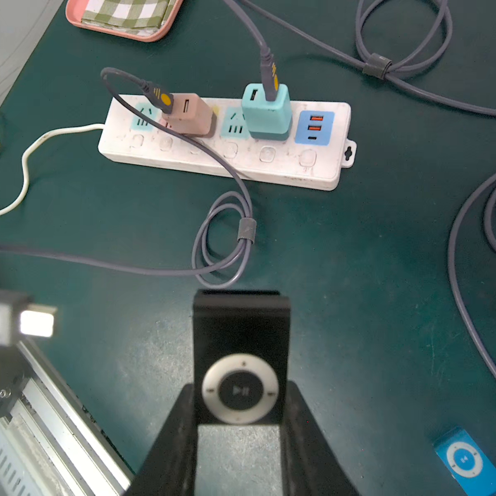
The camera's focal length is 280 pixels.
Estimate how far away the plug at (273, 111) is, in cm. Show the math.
Physical span ~ 4.6 cm
Edges: (242, 110), (291, 113)
Span in pixels = sqrt((291 - 242)**2 + (113 - 110)**2) = 49 px
Distance from the camera = focal length * physical span / span in pixels = 280 * 4.6 / 49 = 26.3 cm
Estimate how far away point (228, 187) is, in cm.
33.1
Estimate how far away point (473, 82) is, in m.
0.27
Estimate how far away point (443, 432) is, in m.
0.23
